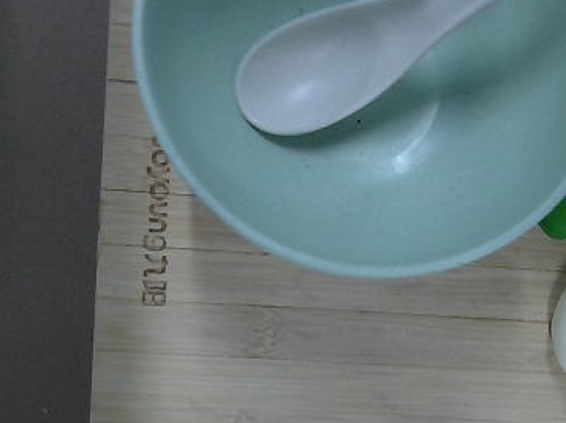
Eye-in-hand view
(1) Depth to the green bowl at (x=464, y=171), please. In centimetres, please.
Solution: Approximately 23.9 centimetres.
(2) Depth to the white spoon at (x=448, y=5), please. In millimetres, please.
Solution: I'd say 217 millimetres.
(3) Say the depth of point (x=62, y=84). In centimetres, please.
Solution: That's 32.2 centimetres.
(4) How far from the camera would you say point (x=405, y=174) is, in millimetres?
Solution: Roughly 250 millimetres.
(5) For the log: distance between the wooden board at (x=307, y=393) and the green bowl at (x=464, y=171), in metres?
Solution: 0.124 metres or so.
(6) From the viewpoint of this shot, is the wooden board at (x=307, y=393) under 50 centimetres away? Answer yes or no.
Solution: yes
